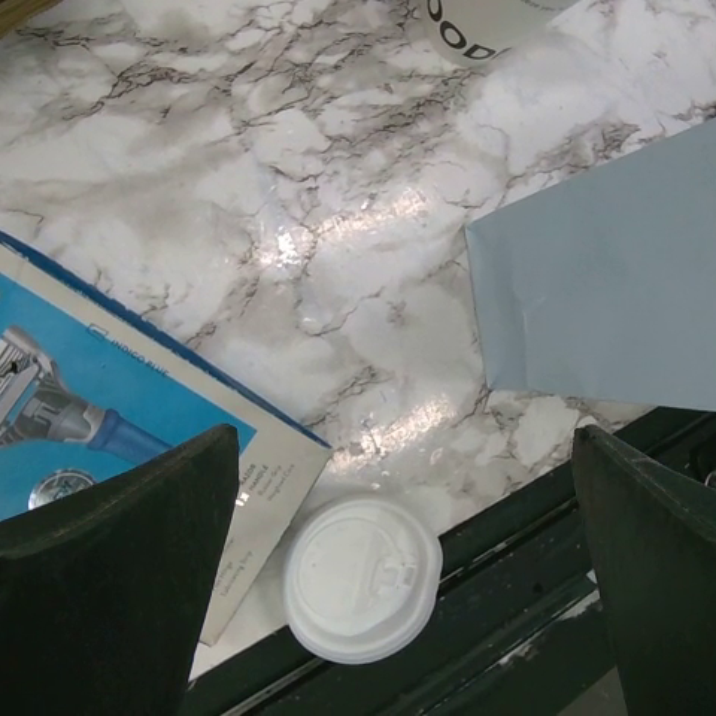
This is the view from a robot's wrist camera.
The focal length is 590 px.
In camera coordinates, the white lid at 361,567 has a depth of 0.34 meters.
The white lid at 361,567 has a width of 0.09 meters.
